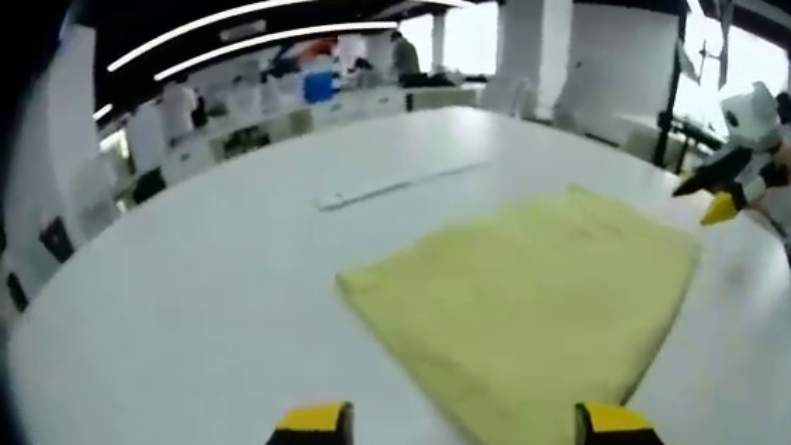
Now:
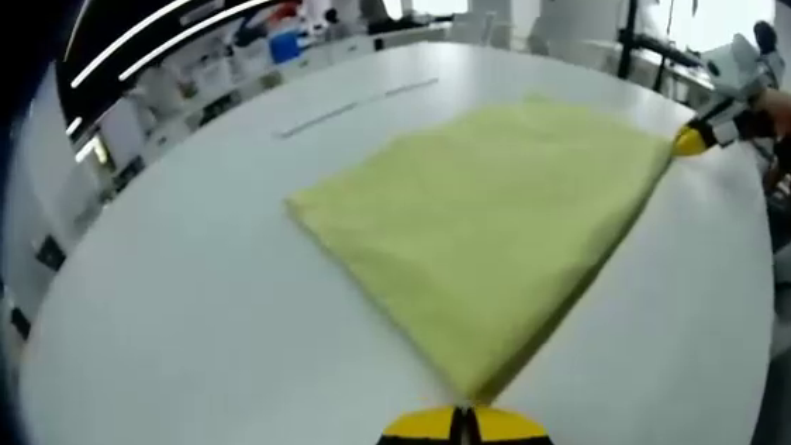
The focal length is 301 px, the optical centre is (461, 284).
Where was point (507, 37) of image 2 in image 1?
[533, 103]
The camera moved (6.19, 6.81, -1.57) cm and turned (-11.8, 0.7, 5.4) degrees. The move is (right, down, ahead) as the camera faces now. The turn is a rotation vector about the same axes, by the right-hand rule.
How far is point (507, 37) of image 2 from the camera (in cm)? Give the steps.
In image 1: (533, 103)
Lens distortion: too large to triangulate
Depth by eye ≈ 278.0 cm
